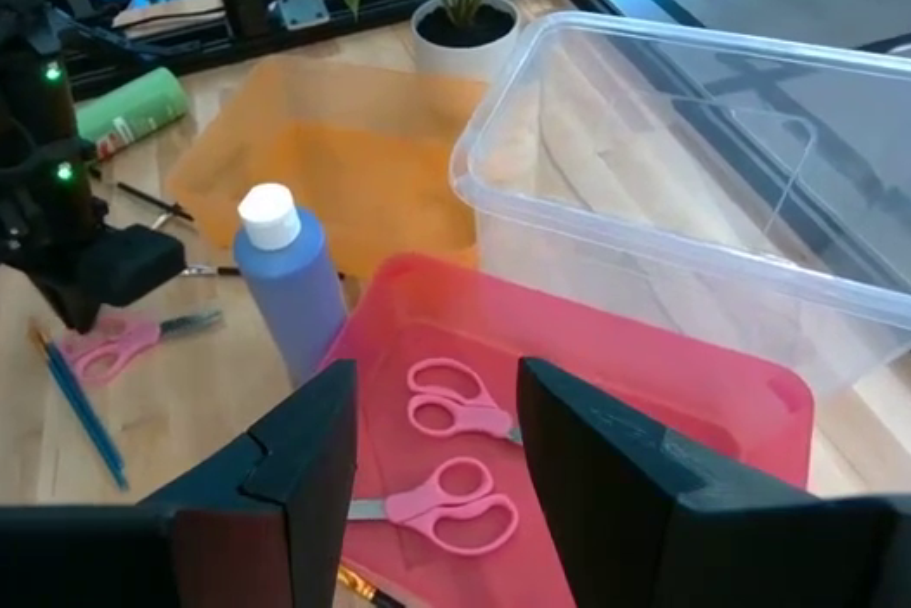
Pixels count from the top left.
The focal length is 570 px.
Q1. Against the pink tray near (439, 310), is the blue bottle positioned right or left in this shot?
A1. left

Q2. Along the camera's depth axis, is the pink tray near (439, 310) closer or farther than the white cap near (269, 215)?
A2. farther

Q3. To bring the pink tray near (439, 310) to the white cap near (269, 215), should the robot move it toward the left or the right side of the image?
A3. left

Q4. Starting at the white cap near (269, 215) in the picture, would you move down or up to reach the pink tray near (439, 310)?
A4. down

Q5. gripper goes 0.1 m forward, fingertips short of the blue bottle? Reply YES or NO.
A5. YES

